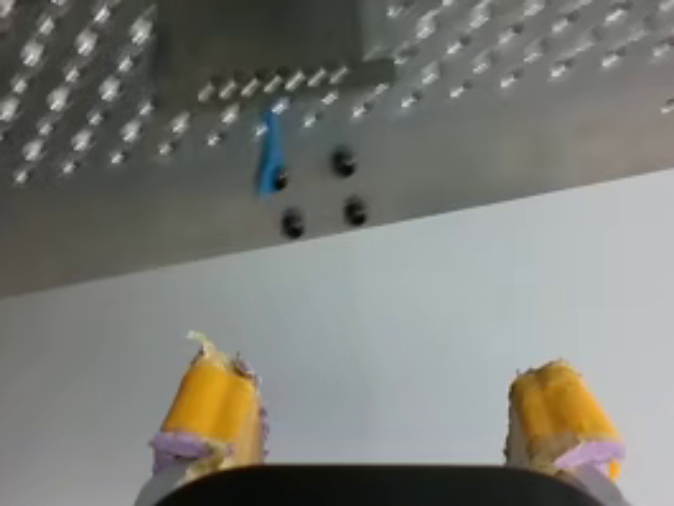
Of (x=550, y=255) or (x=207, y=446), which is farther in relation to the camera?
(x=550, y=255)

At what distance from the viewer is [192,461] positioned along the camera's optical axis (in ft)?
0.38

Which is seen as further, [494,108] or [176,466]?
[494,108]

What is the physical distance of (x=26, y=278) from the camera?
1.178 feet

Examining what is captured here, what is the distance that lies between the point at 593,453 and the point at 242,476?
55 millimetres

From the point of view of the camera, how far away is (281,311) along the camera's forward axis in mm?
809

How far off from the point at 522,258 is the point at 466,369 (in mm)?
143

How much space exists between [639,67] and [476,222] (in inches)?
21.67

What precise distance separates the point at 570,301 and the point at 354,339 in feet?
0.75

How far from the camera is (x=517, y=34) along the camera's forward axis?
0.919 ft

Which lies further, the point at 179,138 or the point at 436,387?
the point at 436,387

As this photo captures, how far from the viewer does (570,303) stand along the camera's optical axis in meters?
0.78

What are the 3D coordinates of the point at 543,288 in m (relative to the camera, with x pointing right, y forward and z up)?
(0.218, 0.799, -0.038)

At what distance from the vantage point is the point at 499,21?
27.6 centimetres

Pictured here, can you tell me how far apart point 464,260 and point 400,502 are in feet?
2.48

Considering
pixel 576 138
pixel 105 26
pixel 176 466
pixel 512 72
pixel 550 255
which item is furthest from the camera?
pixel 550 255

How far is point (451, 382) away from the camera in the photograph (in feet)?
2.50

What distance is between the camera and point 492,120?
309 millimetres

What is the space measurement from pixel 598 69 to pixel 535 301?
52.4 cm

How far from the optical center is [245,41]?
0.908 feet

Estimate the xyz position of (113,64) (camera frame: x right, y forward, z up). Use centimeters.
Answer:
(-8.0, 28.0, 6.7)

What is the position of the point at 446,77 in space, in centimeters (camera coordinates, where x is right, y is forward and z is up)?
(4.2, 29.2, 6.7)

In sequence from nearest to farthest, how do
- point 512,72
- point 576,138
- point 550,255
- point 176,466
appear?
point 176,466, point 512,72, point 576,138, point 550,255
